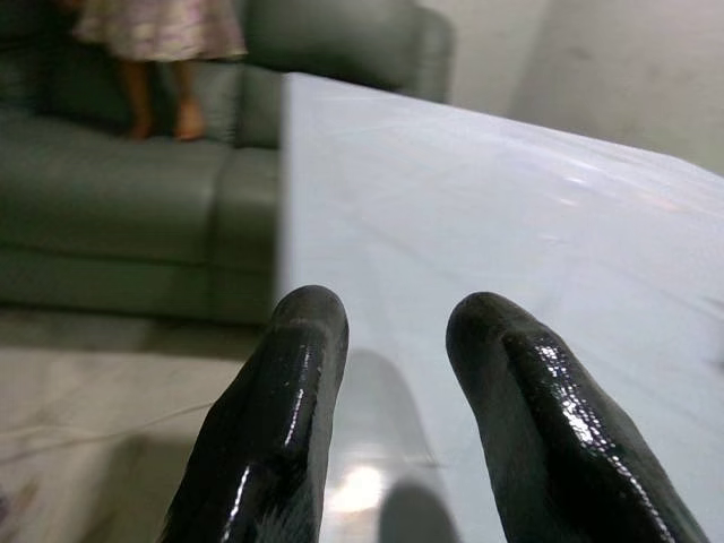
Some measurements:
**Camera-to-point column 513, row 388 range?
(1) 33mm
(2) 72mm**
(2) 72mm

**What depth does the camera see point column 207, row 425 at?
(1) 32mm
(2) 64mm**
(2) 64mm

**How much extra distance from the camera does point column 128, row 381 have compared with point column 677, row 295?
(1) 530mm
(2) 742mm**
(2) 742mm

